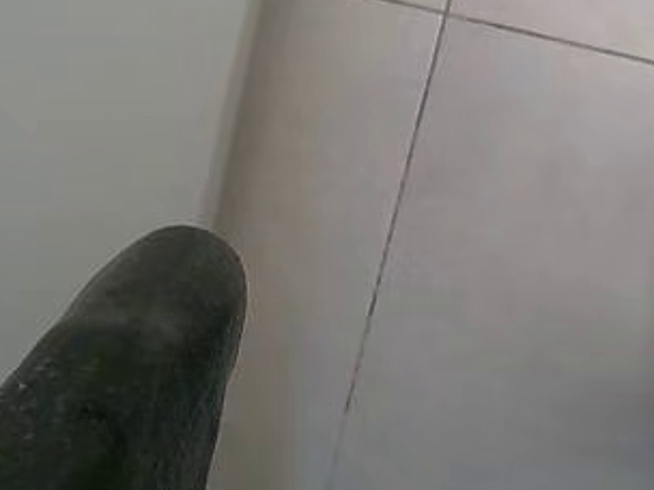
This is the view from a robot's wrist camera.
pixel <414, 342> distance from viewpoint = 25.8 in
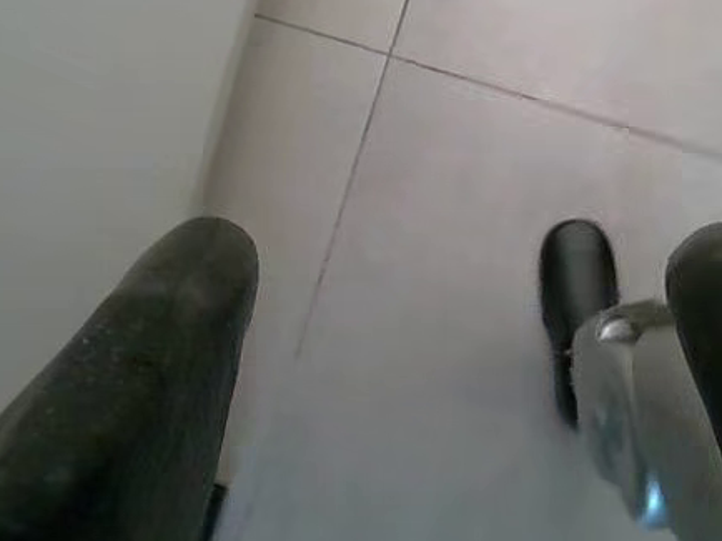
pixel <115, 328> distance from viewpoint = 2.9 in
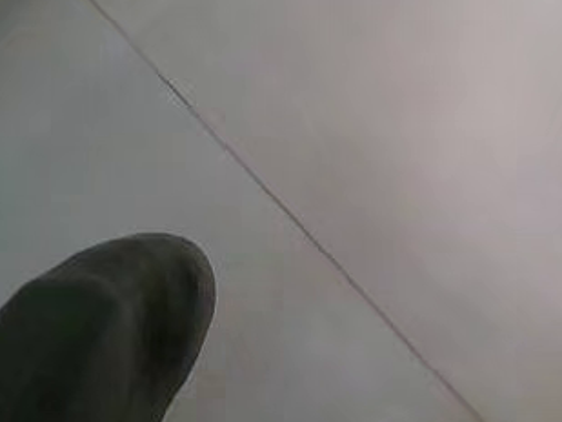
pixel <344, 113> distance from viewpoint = 25.7 in
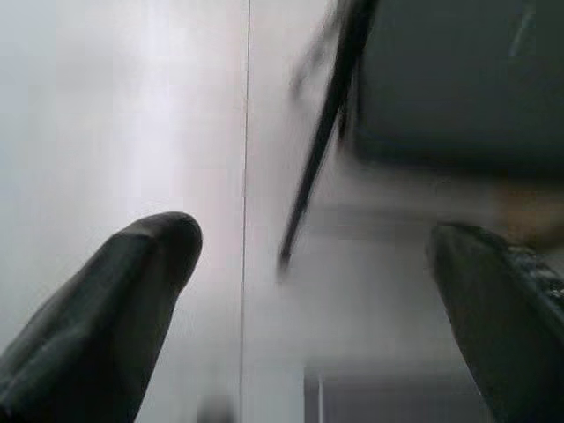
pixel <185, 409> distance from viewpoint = 23.2 in
